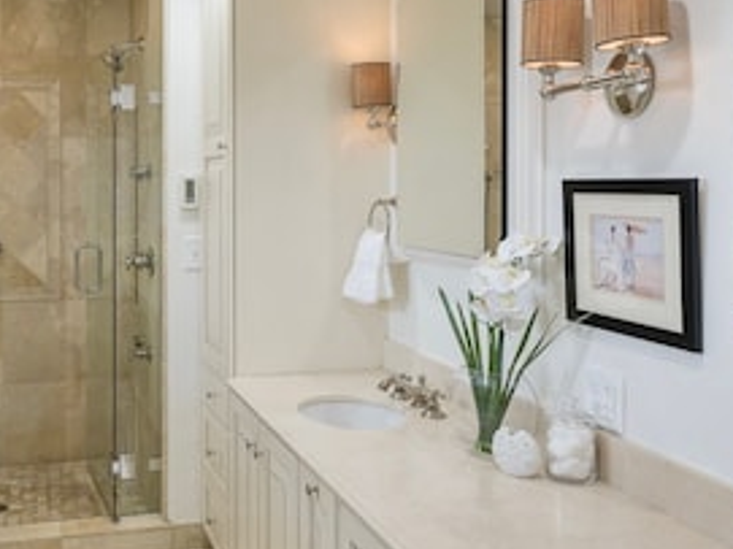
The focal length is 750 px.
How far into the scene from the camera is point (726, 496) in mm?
1637

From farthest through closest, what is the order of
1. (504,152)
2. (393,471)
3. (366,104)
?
(366,104) → (504,152) → (393,471)

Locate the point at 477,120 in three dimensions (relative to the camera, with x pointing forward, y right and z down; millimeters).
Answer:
(2285, 302, -461)

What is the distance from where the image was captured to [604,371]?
192 centimetres

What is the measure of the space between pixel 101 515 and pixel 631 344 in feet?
7.80

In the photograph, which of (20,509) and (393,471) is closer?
(393,471)

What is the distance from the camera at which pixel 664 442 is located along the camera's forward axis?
1785mm

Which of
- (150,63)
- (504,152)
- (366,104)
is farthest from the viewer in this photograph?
(150,63)

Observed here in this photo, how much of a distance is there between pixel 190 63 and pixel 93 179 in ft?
2.61

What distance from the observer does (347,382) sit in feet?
8.84

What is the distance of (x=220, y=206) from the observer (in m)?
2.74

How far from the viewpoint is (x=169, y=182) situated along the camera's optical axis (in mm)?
3019

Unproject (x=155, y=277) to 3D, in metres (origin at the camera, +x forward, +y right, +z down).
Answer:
(3.13, -0.92, 0.01)

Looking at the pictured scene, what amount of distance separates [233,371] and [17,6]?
7.87 feet

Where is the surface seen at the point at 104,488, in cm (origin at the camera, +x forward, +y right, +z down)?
(332, -121, 97)

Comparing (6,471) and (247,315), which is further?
(6,471)

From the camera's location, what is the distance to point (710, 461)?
1688 millimetres

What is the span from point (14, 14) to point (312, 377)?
99.6 inches

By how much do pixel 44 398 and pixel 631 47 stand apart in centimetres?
328

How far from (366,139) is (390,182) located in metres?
0.18

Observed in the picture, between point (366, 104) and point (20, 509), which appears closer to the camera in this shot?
point (366, 104)

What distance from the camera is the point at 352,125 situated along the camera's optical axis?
9.12ft

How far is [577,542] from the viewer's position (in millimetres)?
1581
